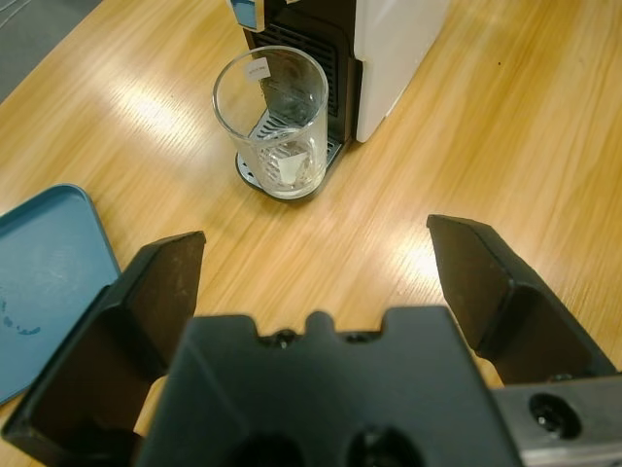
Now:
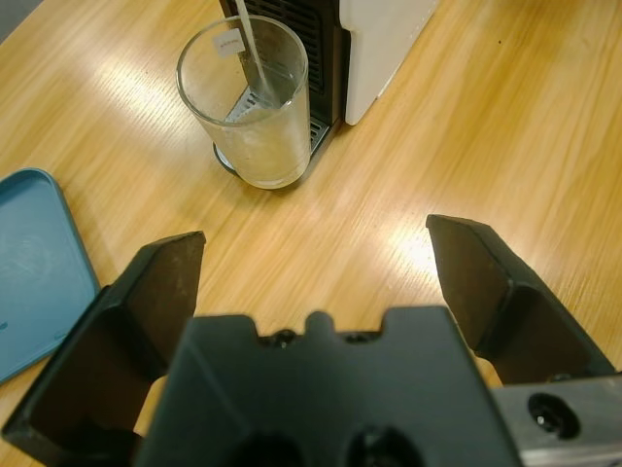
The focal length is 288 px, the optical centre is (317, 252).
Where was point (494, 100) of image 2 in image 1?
[495, 117]
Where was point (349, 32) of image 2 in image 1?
[361, 62]
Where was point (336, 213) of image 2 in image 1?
[349, 223]
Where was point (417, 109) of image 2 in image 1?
[422, 127]
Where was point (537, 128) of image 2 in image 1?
[537, 143]
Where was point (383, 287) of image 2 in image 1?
[394, 293]
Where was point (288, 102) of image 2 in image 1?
[308, 120]
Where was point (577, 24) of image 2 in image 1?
[574, 44]
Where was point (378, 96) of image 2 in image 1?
[386, 116]
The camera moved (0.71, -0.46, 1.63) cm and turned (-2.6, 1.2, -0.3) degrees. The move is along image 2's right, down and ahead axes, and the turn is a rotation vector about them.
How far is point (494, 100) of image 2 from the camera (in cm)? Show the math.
In image 1: (495, 117)
Lens distortion: small
Without the rotation = (495, 117) rotated by (2.6, -1.2, 0.3) degrees = (491, 104)
Parallax in y = 104 - 100 = 4 px, too small to triangulate
Estimated depth ≈ 26.9 cm
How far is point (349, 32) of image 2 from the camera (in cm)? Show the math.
In image 1: (361, 62)
Lens distortion: small
Without the rotation = (361, 62) rotated by (2.6, -1.2, 0.3) degrees = (357, 44)
Parallax in y = 44 - 32 = 12 px
Pixels from centre = 44 - 252 = -208 px
Depth = (focal length · move down - pixels from centre · move ahead) / parallax = (288 · (-0.46) - (-208) · 1.63) / 12 = (-132.48 - (-339.04)) / 12 = 206.56 / 12 = 17.2 cm
